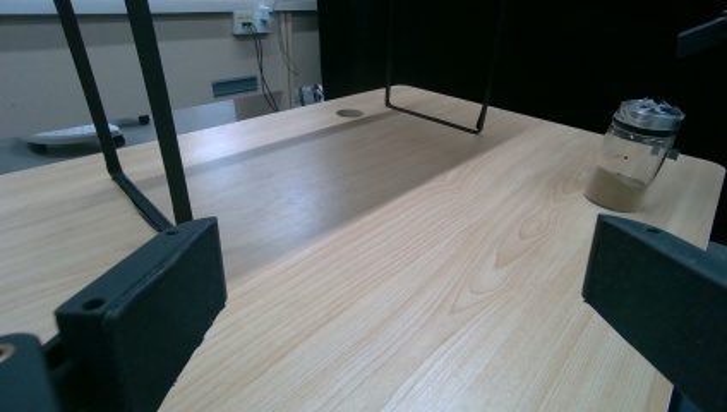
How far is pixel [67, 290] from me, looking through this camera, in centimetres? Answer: 26.5 cm
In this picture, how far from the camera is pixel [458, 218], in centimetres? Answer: 37.1 cm
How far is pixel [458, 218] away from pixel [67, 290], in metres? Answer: 0.328 m
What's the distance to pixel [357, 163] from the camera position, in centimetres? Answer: 47.8 cm
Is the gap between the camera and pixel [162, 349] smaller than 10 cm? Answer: yes
